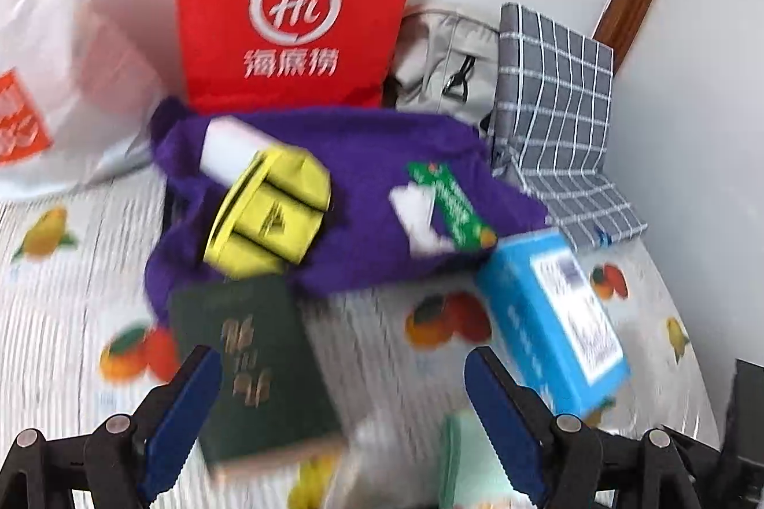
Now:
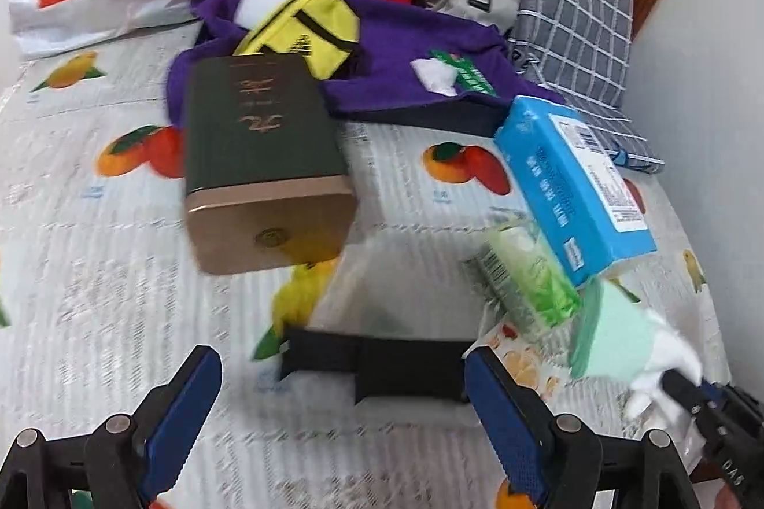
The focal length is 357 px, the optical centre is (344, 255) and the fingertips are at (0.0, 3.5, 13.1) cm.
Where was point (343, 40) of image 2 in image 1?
[315, 202]
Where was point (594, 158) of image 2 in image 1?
[574, 300]
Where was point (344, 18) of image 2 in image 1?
[314, 178]
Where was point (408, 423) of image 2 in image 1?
out of view
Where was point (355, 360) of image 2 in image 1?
out of view
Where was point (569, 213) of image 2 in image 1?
[544, 367]
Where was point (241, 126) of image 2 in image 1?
[235, 401]
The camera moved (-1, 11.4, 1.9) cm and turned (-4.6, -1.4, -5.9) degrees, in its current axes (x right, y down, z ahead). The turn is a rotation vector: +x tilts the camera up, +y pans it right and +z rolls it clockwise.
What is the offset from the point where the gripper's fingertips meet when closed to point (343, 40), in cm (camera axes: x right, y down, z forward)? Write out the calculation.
Match in image 1: (315, 202)
Lens distortion: too large to triangulate
Depth ≈ 26.2 cm
Right of the camera ≈ -0.1 cm
Down from the camera ≈ -18.1 cm
Offset = (right, down, depth) - fingertips = (-0.1, -18.1, 26.2) - (0.0, 3.5, 13.1) = (-0.1, -21.6, 13.1) cm
Between the fingers? no
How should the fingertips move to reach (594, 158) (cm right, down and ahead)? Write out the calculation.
Match in image 1: (574, 300)
Lens distortion: too large to triangulate
Depth ≈ 23.2 cm
Right of the camera ≈ 20.6 cm
Down from the camera ≈ -8.0 cm
Offset = (right, down, depth) - fingertips = (20.6, -8.0, 23.2) - (0.0, 3.5, 13.1) = (20.6, -11.5, 10.1) cm
Between the fingers? no
